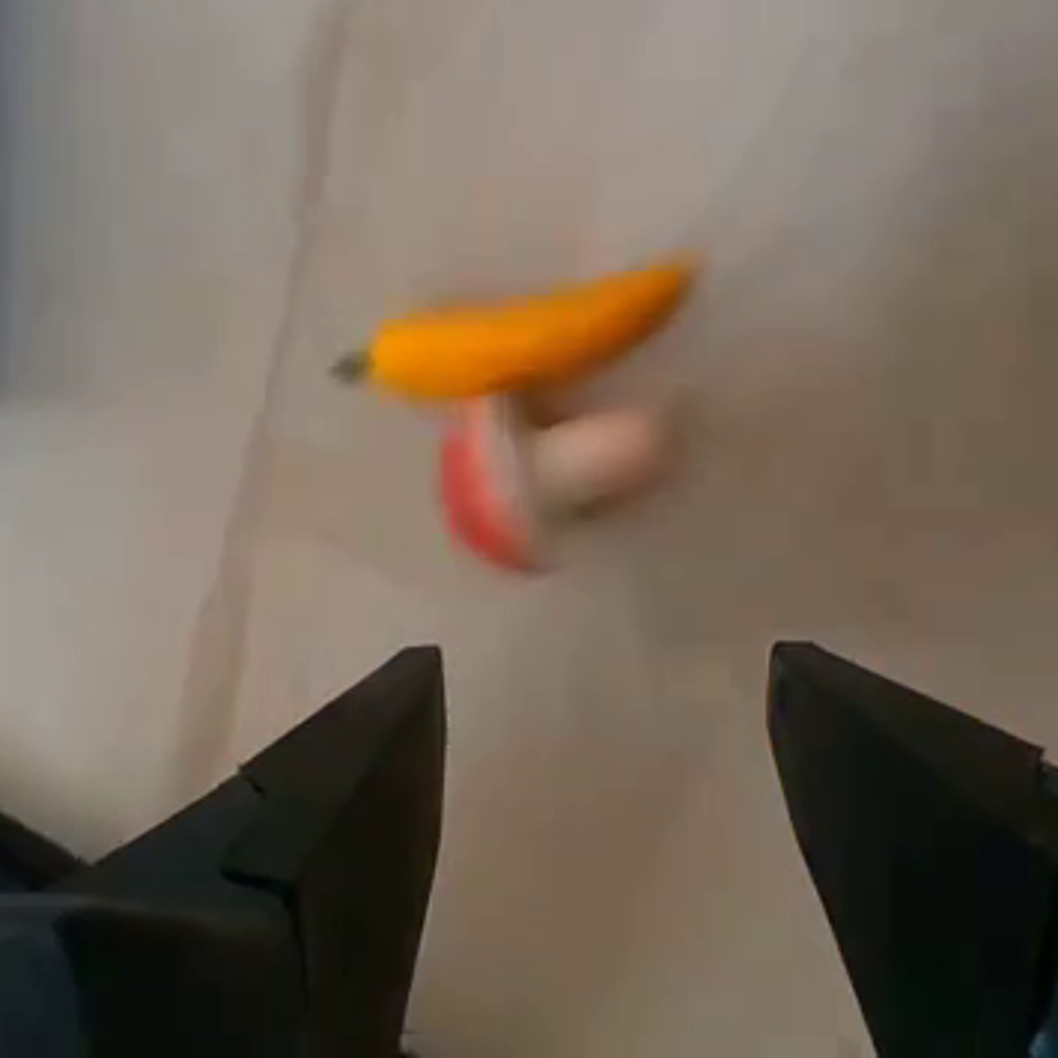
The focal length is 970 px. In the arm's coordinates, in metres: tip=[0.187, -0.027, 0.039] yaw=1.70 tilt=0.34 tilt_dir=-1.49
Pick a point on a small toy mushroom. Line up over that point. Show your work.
Small toy mushroom: pixel (526, 478)
Spot straight below the gripper: (686, 545)
Gap right in the image ~ -0.021 m
Gap up in the image ~ 0.014 m
Image right, in the arm's axes = (cos(yaw), sin(yaw)) = (cos(1.70), sin(1.70)) = (-0.129, 0.992)
Image up, in the arm's axes = (-sin(yaw), cos(yaw)) = (-0.992, -0.129)
Move = gap right * image right + gap up * image up = -0.021 * (-0.129, 0.992) + 0.014 * (-0.992, -0.129) = (-0.011, -0.023) m
Goal = tip + move = (0.187, -0.027) + (-0.011, -0.023) = (0.176, -0.050) m
Distance to move = sqrt((-0.011)**2 + (-0.023)**2) = 0.025 m
Lined up to begin with (within 0.02 m)? 0.025 >= 0.02, so no
